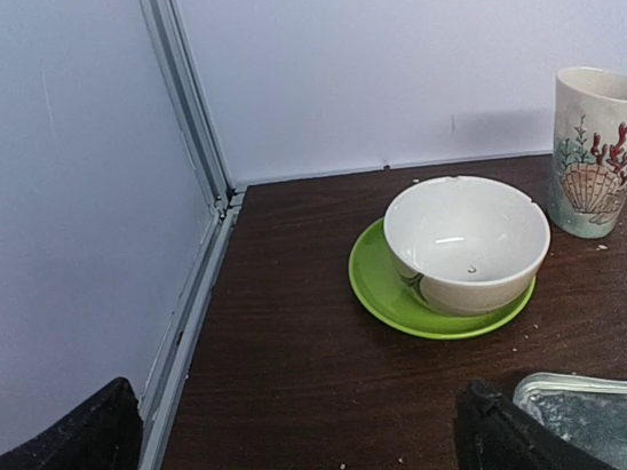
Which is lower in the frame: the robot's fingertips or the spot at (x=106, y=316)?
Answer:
the robot's fingertips
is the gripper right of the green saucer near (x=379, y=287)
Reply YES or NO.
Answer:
NO
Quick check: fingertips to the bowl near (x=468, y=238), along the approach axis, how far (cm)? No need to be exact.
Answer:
about 19 cm
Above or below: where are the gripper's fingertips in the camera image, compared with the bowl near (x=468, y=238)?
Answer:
below
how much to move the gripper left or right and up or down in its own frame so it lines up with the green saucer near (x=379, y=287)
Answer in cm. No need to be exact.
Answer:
6 cm to the right, then 9 cm down
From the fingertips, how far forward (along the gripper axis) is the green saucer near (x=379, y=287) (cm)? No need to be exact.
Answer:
about 17 cm
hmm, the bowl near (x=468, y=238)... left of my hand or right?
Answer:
right
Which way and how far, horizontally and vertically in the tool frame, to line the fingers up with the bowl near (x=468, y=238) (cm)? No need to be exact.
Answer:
14 cm to the right, then 6 cm down
